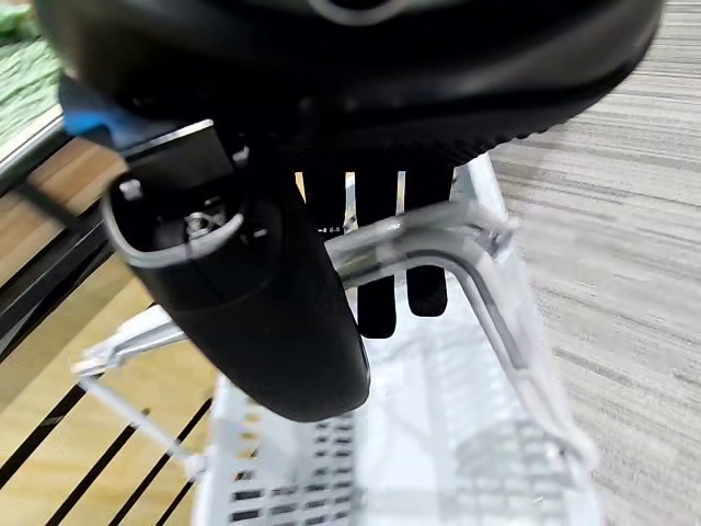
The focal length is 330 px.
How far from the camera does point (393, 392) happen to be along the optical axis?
0.398 meters

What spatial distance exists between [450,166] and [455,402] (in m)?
0.339

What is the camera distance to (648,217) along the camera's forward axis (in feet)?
2.377

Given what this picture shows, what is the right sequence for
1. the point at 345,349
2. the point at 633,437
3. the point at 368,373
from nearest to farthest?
the point at 345,349 < the point at 368,373 < the point at 633,437

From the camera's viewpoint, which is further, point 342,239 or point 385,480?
point 385,480

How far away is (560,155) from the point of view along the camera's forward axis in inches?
36.22

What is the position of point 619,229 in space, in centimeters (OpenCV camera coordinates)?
(60.4, -9.4, 73.5)

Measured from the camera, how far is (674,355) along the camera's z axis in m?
0.563

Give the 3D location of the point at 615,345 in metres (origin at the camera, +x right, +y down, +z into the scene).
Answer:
(0.491, 0.137, 0.607)

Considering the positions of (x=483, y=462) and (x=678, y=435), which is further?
(x=678, y=435)

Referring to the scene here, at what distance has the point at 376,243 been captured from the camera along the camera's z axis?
0.089 meters

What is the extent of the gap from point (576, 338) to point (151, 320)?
0.727m

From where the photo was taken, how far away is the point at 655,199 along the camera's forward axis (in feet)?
2.438

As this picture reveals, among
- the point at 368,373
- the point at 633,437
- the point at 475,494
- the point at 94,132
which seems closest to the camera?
the point at 94,132

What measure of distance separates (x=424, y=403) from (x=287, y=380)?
33.7 cm

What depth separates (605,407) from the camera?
1.833ft

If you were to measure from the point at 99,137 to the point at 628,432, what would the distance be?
73.8cm

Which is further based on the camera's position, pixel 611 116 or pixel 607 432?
pixel 611 116

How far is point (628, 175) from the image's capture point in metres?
0.804

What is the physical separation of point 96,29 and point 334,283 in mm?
54

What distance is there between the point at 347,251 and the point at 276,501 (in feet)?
0.985

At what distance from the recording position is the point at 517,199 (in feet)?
2.897

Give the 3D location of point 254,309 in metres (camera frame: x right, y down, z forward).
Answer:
(-0.017, 0.007, 0.061)
